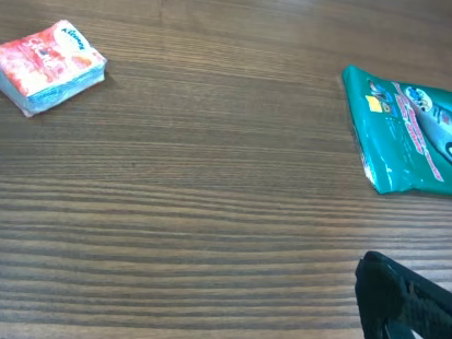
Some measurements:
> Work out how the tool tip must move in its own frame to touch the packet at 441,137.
right 26.5 centimetres; down 7.3 centimetres; forward 24.9 centimetres
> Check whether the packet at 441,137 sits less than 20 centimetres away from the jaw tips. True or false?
false
